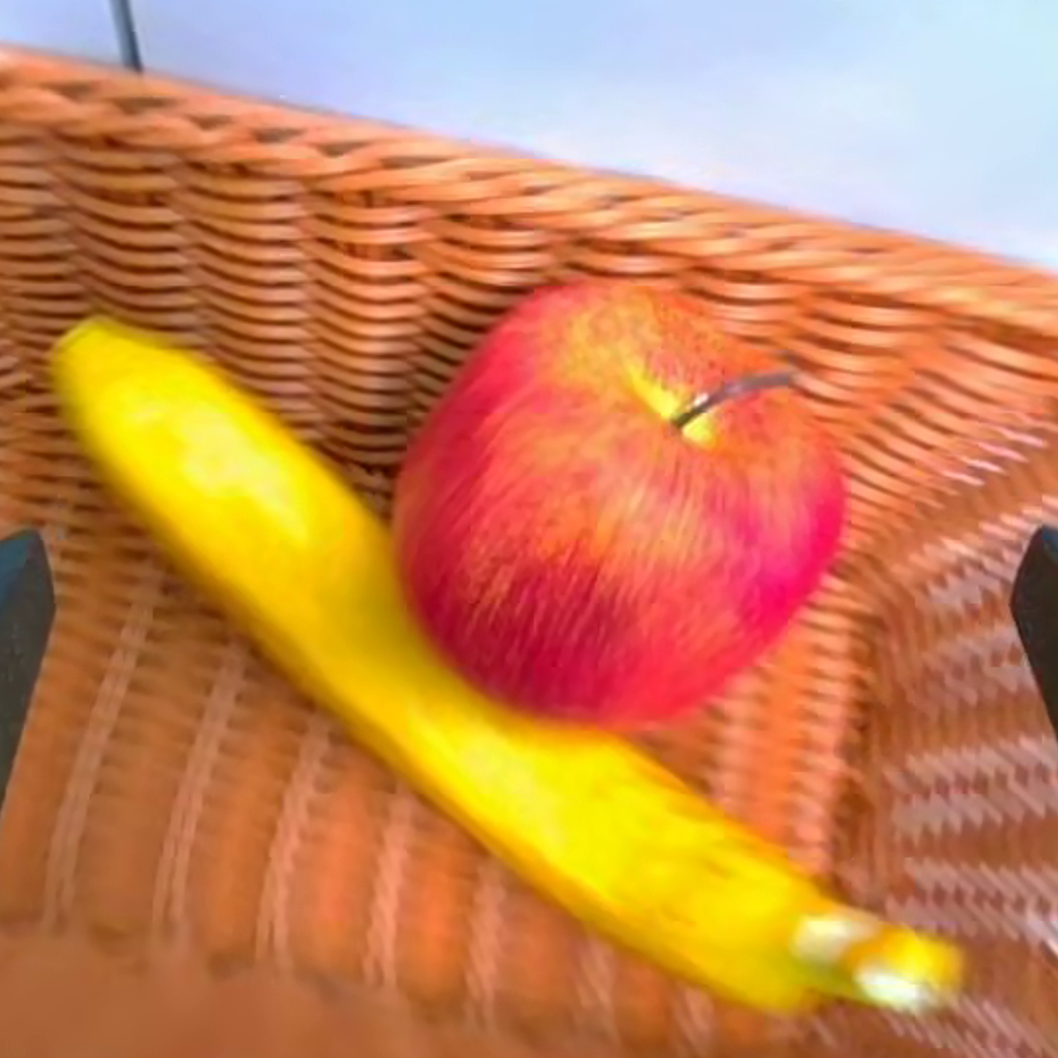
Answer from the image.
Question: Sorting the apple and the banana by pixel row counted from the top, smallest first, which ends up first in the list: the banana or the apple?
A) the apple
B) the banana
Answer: A

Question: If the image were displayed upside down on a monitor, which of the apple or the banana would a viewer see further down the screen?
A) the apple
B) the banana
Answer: A

